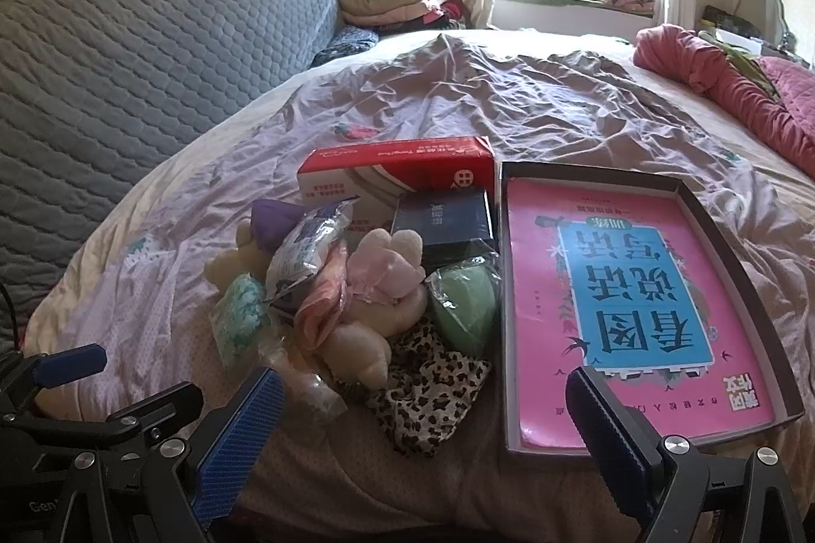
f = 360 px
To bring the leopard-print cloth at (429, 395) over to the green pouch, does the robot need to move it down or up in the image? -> up
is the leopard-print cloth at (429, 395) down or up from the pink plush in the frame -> down
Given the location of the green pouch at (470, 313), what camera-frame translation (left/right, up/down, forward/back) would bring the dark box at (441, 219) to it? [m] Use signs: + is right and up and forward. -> (0.016, -0.063, -0.051)
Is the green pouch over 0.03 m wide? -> Yes
